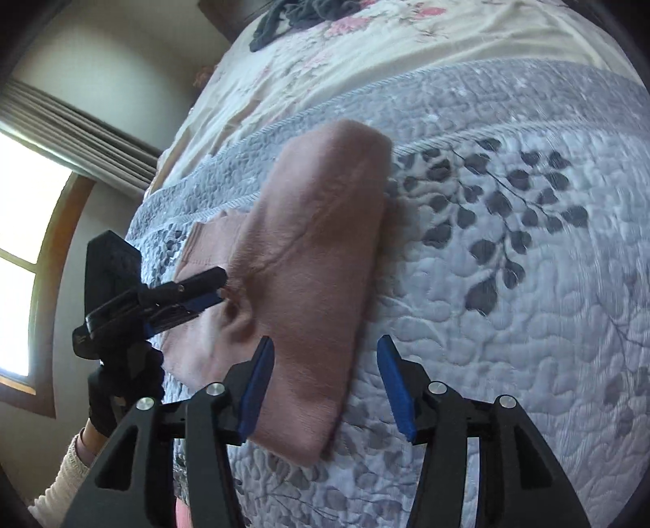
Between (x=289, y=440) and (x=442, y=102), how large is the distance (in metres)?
0.371

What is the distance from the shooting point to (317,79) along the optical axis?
15.36 inches

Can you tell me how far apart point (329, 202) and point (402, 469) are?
206 mm

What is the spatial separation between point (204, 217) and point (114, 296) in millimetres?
309

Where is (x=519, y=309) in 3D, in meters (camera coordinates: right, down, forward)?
(0.129, 0.021, 0.128)

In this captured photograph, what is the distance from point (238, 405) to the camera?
72mm

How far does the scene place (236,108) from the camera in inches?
21.35

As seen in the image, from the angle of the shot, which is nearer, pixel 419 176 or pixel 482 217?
pixel 482 217

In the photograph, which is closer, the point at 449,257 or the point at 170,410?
the point at 170,410

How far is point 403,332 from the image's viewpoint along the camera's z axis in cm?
17.2

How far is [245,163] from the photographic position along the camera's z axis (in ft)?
1.371

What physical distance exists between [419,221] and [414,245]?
24 mm

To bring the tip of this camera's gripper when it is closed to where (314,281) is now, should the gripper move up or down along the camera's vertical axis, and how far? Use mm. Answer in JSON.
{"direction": "up", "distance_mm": 33}

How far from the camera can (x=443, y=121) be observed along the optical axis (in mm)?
210

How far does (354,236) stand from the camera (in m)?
0.194

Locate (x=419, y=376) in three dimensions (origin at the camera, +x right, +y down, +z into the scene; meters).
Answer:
(0.036, 0.038, 0.084)

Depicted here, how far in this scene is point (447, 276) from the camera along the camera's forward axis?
16.8cm

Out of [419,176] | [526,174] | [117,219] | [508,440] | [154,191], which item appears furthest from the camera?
[117,219]

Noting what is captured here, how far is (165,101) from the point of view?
1.093 metres

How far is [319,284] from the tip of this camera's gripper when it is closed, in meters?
0.063

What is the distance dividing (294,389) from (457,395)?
13.3 centimetres

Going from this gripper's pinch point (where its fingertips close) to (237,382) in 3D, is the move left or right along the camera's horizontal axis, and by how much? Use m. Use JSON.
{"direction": "left", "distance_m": 0.034}

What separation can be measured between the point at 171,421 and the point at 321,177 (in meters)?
0.183

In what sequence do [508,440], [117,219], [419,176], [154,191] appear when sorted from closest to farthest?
1. [508,440]
2. [419,176]
3. [154,191]
4. [117,219]

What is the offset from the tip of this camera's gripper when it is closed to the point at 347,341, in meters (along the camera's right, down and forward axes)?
(0.015, 0.013, 0.055)

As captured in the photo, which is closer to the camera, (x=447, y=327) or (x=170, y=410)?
(x=170, y=410)

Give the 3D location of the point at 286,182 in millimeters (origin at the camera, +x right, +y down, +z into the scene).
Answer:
(-33, -80, 199)
